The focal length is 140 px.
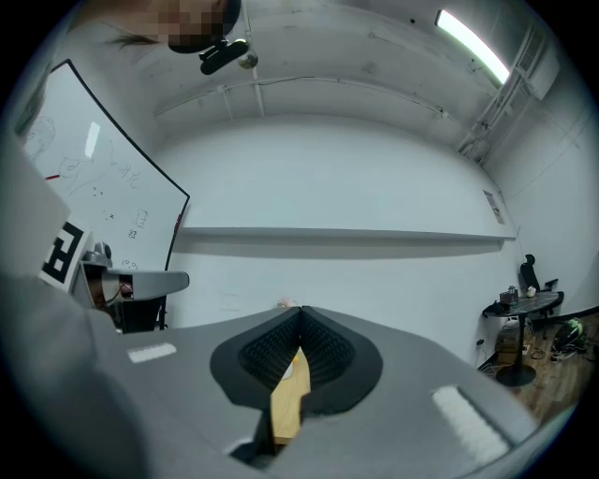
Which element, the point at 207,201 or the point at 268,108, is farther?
the point at 268,108

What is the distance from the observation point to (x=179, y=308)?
0.760m

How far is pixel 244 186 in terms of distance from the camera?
0.963 metres

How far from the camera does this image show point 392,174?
1.033 metres

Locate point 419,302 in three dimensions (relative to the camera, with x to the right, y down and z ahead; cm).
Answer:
(83.4, 47.2, 77.9)

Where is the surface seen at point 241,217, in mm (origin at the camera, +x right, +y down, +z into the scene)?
(-391, -120, 859)

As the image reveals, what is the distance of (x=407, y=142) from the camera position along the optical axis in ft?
4.210

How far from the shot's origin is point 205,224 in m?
0.844

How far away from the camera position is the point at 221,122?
1468 millimetres

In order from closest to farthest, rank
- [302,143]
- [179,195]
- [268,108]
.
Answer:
[179,195], [302,143], [268,108]

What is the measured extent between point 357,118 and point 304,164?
4.092 ft

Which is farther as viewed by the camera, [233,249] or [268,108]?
[268,108]

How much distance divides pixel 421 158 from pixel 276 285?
192.2 centimetres

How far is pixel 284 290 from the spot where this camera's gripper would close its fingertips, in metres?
0.791

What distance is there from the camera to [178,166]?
112.2cm

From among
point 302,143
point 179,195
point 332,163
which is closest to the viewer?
point 179,195

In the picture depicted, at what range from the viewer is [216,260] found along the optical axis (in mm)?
907

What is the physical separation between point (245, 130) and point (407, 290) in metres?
2.147

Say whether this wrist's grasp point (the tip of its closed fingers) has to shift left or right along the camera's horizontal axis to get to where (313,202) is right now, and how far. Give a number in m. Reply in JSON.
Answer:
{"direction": "right", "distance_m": 0.078}

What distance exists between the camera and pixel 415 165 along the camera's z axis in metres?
1.112

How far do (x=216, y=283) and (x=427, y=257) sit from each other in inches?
62.36

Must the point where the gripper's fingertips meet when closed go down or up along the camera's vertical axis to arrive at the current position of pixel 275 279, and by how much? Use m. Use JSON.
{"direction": "down", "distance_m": 0.220}

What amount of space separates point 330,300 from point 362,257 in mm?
360

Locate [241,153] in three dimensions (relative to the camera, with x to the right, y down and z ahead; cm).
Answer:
(-55.0, -75.4, 112.9)

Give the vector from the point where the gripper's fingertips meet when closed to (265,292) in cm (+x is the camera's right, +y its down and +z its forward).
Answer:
(-22.3, 29.7, 72.6)

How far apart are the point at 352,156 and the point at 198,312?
1.700 metres
